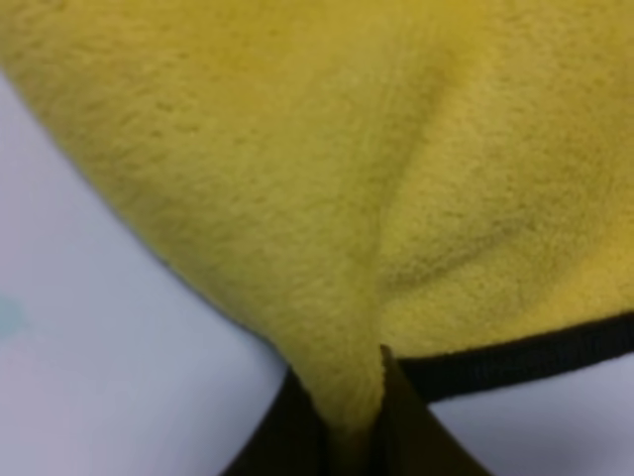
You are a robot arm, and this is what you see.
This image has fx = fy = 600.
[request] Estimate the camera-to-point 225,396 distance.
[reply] 0.113 meters.
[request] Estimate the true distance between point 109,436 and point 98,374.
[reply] 0.012 meters.
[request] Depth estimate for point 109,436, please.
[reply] 0.111 meters.
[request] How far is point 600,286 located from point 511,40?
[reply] 0.051 meters.
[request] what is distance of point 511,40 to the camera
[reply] 0.105 meters.
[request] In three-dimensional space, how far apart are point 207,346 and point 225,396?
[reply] 0.010 meters.
